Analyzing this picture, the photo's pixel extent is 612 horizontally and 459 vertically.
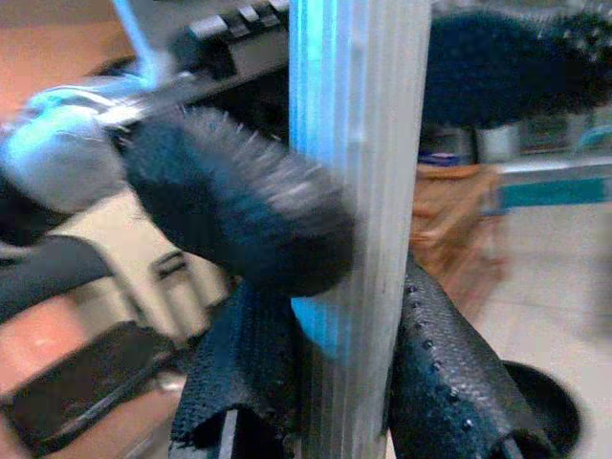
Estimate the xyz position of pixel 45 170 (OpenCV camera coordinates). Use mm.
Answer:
(-146, -32, 215)

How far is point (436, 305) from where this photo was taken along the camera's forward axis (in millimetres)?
74

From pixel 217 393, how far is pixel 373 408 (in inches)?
1.26

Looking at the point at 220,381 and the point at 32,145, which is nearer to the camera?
the point at 220,381

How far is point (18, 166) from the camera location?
0.215 m

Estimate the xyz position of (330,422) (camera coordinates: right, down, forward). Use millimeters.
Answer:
(5, 37, 74)

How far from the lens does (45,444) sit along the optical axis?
87.1cm

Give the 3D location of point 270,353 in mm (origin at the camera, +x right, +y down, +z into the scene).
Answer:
(-6, 20, 62)

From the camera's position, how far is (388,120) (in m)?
0.059

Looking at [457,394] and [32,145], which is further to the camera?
[32,145]

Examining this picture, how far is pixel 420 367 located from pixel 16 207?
25.6 cm

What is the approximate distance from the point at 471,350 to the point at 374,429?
0.027m

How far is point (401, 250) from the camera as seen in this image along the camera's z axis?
0.212 feet

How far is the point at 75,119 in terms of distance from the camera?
7.84 inches

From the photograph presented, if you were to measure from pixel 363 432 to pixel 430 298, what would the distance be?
1.15 inches

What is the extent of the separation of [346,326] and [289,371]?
12mm

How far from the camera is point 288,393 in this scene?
6.1cm

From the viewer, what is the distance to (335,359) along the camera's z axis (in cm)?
6.7

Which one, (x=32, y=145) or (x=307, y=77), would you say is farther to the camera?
(x=32, y=145)

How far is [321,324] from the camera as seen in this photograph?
65mm
